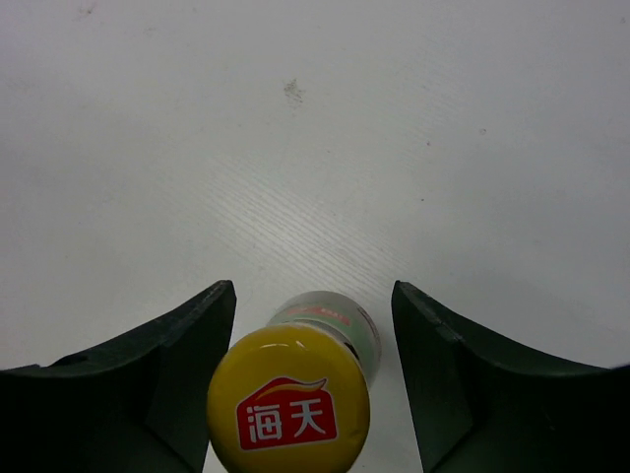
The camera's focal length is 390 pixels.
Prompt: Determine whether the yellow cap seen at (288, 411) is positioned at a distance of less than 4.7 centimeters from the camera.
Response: No

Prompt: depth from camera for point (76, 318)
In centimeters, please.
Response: About 27.3 centimeters

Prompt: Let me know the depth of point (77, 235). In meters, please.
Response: About 0.284 meters

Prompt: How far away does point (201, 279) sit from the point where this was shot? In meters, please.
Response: About 0.270 meters

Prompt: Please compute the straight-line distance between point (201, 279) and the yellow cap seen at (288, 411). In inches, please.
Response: About 8.3 inches

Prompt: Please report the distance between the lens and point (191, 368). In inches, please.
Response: About 4.0 inches

